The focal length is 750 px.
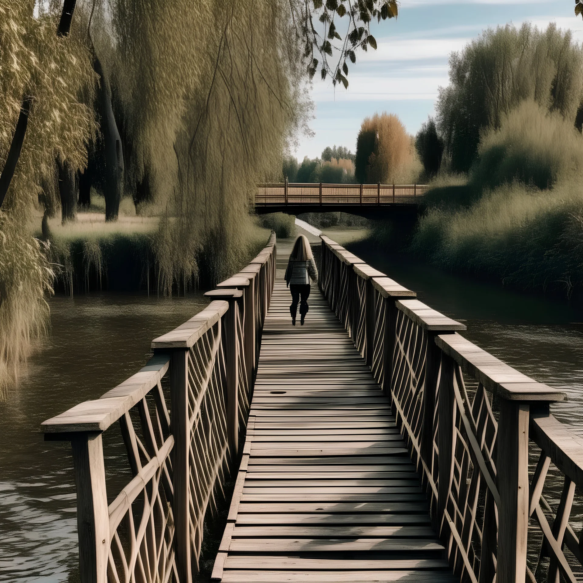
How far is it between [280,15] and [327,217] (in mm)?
57276

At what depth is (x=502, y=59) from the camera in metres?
37.5

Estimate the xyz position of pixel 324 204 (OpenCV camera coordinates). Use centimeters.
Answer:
(157, -414, 3566)

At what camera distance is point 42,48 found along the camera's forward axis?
859cm

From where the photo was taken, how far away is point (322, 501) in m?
4.09

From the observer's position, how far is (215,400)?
487 centimetres

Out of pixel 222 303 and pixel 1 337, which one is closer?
pixel 222 303

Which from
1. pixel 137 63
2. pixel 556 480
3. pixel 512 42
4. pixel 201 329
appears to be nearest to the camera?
pixel 201 329

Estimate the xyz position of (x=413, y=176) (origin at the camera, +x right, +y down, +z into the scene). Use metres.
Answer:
(7.41, -6.99, 45.34)

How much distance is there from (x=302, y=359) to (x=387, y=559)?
4.60 meters

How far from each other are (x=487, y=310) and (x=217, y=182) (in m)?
7.16

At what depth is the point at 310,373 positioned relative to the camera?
7301 mm

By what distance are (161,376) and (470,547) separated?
1.56 metres

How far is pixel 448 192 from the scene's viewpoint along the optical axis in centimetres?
3369

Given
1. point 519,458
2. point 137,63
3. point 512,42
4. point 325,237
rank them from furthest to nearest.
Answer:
point 512,42, point 325,237, point 137,63, point 519,458

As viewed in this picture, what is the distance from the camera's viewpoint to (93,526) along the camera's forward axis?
1.89 meters

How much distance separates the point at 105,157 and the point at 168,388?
15.8 m

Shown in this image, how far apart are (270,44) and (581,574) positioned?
30.1 ft

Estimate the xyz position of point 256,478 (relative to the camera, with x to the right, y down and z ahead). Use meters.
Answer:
(-0.21, 1.12, 4.46)

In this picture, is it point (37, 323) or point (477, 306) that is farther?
point (477, 306)

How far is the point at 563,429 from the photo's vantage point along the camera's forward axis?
1933mm

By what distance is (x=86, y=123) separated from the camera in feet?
34.6

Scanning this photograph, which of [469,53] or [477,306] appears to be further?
[469,53]
